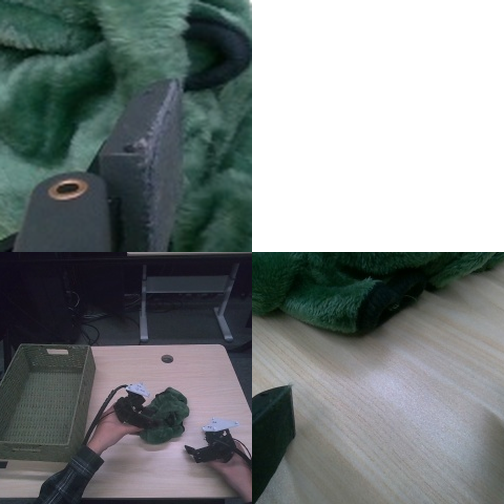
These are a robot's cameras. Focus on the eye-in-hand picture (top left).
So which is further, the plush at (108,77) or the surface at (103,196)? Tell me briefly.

The plush at (108,77), by depth.

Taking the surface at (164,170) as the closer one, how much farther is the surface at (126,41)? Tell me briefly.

Close to 0.053 m.

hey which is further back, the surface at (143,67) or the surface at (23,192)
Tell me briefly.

That's the surface at (23,192).

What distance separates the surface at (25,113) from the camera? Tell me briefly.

About 0.158 m.

